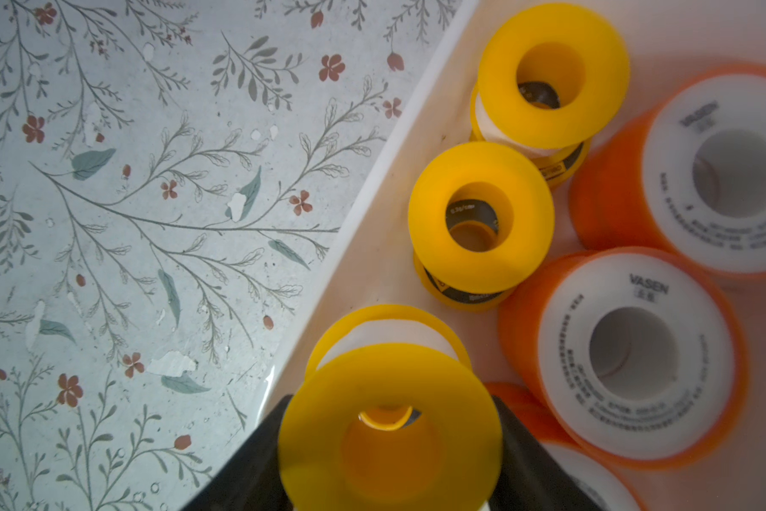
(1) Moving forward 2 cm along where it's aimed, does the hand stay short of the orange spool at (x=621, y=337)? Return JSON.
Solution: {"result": true}
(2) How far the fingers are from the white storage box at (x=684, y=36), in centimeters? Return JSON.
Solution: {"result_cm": 23.2}
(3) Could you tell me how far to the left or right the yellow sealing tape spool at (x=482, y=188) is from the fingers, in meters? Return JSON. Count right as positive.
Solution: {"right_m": 0.039}
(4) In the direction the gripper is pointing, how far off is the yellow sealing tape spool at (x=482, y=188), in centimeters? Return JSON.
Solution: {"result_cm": 5.9}
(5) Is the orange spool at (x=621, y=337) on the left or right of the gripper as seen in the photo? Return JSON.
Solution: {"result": "right"}
